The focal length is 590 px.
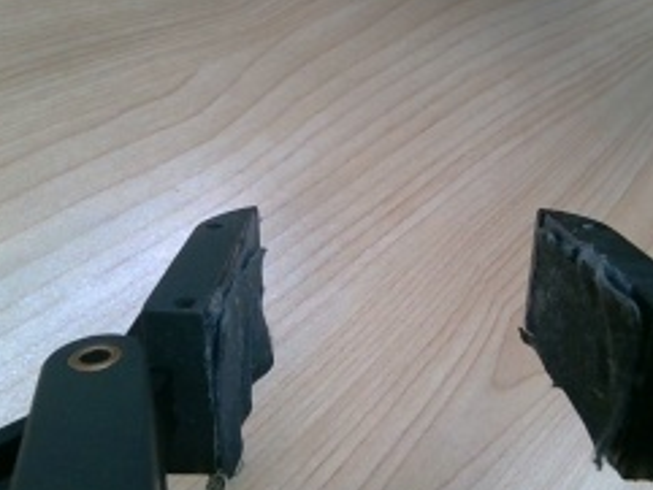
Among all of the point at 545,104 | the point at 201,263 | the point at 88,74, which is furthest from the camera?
the point at 545,104

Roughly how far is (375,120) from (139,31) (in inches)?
3.12

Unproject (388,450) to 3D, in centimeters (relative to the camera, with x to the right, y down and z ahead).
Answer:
(1.6, 5.3, 15.1)

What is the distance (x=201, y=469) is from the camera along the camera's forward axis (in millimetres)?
78

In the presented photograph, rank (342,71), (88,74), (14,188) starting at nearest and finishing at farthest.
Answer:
1. (14,188)
2. (88,74)
3. (342,71)

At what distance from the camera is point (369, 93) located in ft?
0.664

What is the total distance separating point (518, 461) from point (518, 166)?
0.103 meters

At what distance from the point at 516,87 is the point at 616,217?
0.063 meters

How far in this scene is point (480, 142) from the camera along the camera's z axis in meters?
0.210

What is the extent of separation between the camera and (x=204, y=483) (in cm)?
13.3

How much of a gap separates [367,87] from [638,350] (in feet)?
0.490

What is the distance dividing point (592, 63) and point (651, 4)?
0.077 metres

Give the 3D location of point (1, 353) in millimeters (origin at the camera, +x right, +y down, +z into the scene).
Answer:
(-72, 24, 131)

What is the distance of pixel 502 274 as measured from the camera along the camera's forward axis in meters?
0.188

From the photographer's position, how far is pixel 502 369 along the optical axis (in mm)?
173

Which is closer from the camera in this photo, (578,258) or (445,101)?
(578,258)

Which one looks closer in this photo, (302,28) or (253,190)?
(253,190)

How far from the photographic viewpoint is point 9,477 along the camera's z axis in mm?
68

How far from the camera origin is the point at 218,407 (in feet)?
0.253

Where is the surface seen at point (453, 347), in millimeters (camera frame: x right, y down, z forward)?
(37, 30, 170)

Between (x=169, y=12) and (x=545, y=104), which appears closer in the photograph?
(x=169, y=12)

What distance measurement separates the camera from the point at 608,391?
79mm

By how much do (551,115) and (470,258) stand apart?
0.084m
